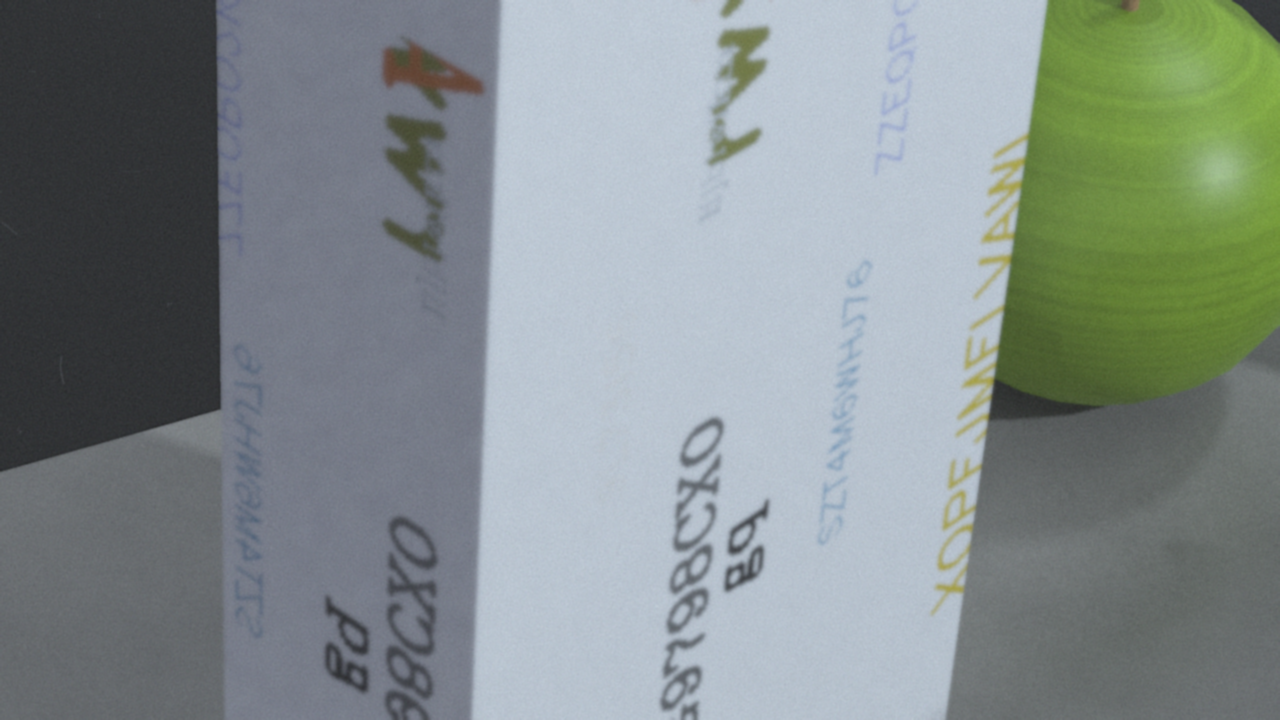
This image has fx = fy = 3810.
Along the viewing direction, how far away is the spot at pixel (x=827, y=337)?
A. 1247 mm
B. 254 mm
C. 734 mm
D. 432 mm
D
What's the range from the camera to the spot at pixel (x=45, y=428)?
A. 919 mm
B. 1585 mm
B
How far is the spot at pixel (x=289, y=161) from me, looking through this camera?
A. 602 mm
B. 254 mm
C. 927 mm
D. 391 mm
D
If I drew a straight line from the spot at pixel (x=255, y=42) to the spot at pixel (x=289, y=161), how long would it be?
13 mm
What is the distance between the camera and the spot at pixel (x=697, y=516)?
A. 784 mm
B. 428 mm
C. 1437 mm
B
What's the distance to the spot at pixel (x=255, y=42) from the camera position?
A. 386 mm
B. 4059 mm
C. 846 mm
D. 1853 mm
A
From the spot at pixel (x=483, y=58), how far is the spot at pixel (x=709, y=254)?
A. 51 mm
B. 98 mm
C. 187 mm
A
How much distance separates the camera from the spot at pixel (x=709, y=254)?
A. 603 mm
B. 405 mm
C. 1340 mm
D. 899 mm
B
